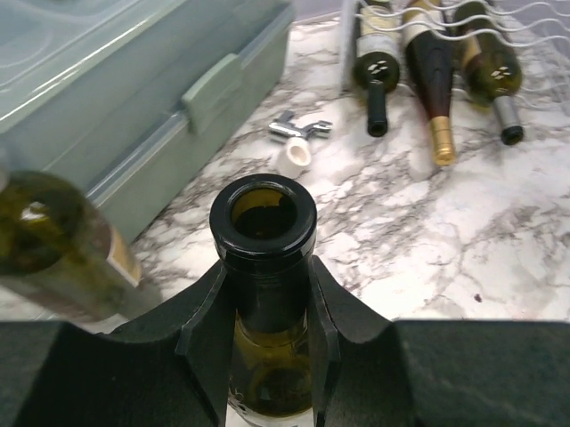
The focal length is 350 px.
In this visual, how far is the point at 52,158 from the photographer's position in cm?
26.7

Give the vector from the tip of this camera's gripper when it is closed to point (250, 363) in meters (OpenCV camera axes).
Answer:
(-0.010, 0.045, 0.004)

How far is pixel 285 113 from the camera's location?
1.715 feet

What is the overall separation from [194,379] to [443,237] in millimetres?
419

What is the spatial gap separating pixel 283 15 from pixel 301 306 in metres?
0.45

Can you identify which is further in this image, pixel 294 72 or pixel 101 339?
pixel 294 72

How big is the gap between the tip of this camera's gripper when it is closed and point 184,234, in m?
0.30

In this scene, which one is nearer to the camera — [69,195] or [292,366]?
[292,366]

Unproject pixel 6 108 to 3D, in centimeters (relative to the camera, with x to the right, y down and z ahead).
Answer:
(-18.6, -7.2, 22.8)

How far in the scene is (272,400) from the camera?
6.10 inches

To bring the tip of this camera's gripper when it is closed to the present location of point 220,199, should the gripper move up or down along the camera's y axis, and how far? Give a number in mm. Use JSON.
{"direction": "up", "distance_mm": 24}

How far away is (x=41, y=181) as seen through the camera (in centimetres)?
20.3

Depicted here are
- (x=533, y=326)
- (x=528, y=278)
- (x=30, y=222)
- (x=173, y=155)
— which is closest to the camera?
(x=533, y=326)

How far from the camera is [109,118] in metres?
0.30

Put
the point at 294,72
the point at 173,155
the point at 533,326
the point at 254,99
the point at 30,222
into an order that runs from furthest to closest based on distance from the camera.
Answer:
1. the point at 294,72
2. the point at 254,99
3. the point at 173,155
4. the point at 30,222
5. the point at 533,326

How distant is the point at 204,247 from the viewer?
0.41m

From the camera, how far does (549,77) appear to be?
1.963 feet

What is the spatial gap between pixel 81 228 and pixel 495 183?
0.49 m

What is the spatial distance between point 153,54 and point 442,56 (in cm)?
41.3

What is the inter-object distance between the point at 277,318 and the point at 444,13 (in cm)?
61.0

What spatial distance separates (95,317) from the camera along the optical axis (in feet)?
0.91

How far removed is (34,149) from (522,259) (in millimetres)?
506

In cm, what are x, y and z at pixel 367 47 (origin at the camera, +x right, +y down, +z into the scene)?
(11.3, -24.2, 49.3)

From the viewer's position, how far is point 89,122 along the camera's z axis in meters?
0.28

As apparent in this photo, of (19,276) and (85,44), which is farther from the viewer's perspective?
(85,44)

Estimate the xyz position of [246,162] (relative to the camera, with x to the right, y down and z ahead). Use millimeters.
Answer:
(-57, -77, 481)

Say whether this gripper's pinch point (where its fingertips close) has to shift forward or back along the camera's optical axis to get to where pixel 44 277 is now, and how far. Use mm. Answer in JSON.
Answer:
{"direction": "forward", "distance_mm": 60}
